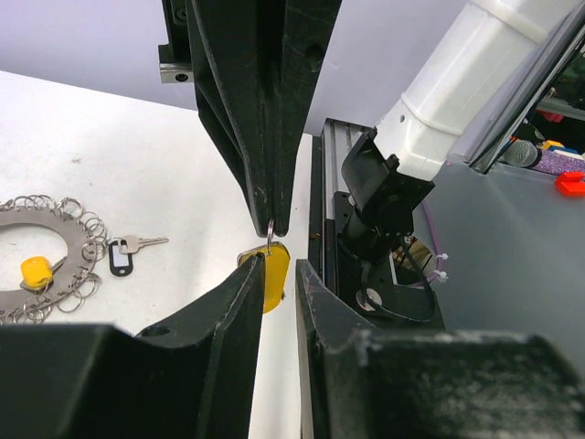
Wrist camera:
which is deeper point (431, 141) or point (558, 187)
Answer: Point (558, 187), I'd say.
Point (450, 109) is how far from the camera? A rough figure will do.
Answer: Point (450, 109) sits about 0.30 m away.
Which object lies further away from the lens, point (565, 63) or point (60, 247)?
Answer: Point (565, 63), by depth.
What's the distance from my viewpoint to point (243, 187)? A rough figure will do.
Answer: About 0.17 m from the camera.
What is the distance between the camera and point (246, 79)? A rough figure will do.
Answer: Its depth is about 0.13 m.
